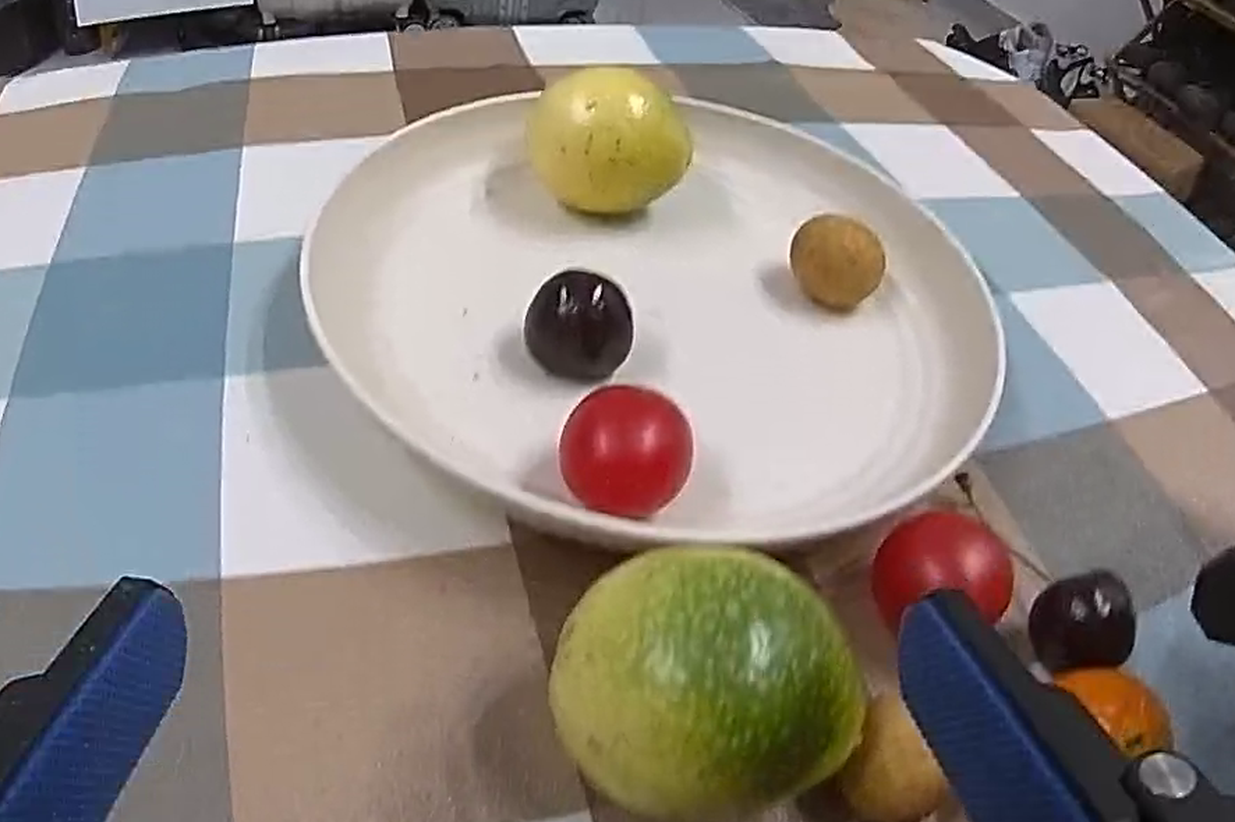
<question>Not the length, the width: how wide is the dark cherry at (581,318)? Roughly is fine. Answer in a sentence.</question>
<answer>My estimate is 28 millimetres.</answer>
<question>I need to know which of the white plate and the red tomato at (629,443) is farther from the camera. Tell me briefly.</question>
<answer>the white plate</answer>
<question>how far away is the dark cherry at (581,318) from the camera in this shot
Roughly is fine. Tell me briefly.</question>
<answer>Depth: 211 millimetres.</answer>
